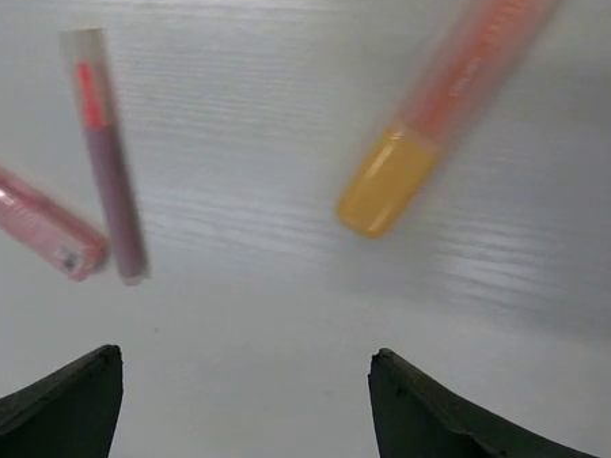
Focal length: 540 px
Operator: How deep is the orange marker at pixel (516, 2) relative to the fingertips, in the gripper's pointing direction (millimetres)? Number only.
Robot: 101
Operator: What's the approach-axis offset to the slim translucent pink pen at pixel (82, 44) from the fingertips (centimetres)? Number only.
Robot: 14.0
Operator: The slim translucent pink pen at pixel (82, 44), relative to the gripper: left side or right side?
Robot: left
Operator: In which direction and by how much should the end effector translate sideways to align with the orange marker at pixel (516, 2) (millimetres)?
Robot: 87 right
